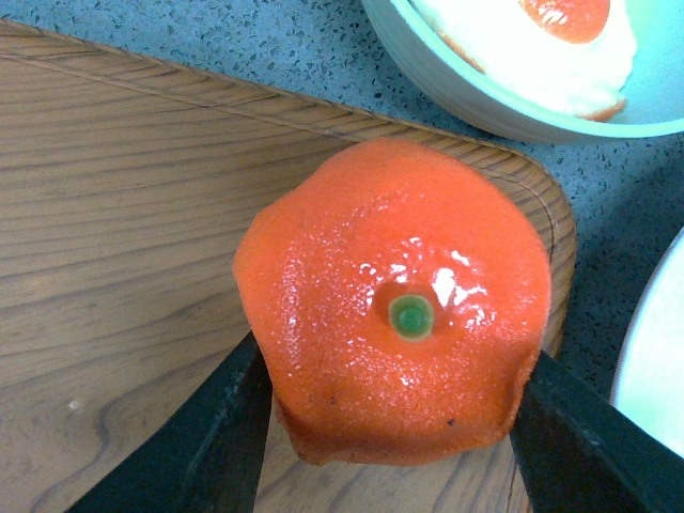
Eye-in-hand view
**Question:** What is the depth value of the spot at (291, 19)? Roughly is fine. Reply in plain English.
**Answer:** I'd say 15 centimetres.

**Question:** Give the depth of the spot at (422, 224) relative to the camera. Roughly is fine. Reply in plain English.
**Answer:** Approximately 7 centimetres.

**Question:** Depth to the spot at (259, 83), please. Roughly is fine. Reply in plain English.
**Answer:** It's roughly 14 centimetres from the lens.

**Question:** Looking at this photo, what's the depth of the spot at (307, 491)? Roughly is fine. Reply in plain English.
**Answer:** It's about 13 centimetres away.

